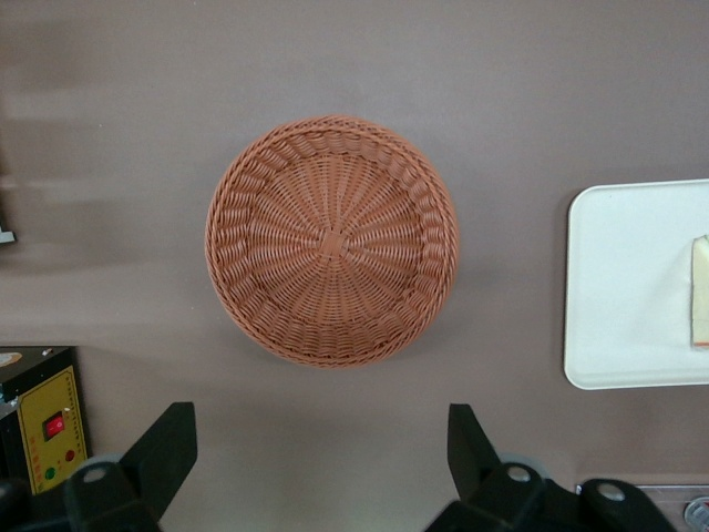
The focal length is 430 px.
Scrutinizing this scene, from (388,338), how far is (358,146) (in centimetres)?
23.0

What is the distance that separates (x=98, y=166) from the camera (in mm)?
541

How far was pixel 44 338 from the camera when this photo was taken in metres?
0.589

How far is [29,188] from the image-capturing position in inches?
21.65

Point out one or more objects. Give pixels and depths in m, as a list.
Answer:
- tray (626,288): 0.547 m
- reddish-brown wicker basket (330,239): 0.538 m

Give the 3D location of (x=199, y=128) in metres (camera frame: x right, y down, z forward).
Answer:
(-0.194, -0.177, 0.527)

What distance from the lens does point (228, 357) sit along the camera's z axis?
58.4 cm

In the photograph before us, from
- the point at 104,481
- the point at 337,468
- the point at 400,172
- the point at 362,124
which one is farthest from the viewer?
the point at 337,468

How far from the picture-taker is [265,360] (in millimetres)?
583

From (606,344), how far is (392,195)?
1.127 feet

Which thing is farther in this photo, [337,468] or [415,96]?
[337,468]

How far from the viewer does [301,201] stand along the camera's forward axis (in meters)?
0.529

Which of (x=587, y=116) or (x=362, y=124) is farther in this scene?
(x=587, y=116)

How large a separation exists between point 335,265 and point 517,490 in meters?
0.455

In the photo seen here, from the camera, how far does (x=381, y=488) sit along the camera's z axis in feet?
2.019

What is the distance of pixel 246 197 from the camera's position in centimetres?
51.5

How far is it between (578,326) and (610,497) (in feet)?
1.711

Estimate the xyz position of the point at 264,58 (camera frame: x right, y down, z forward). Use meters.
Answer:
(-0.111, -0.254, 0.509)
